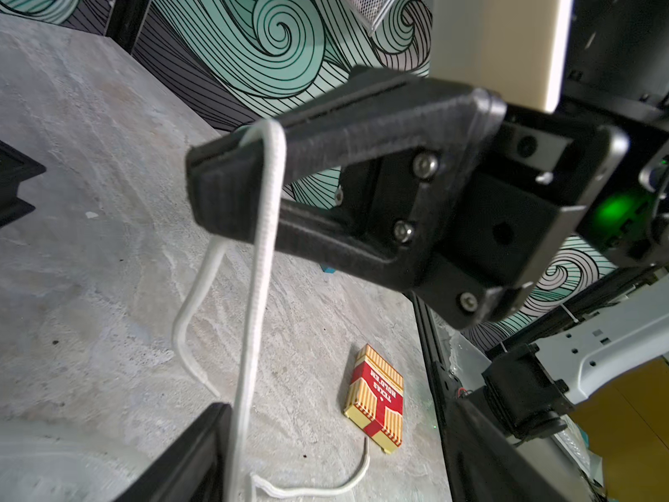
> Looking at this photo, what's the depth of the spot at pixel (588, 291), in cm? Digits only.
64.2
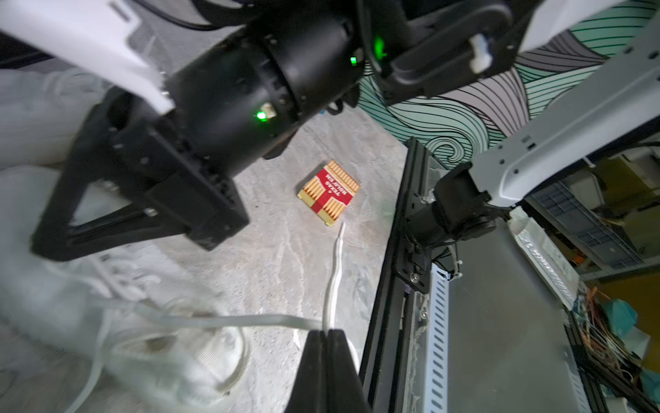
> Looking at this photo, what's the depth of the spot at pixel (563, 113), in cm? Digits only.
23.6
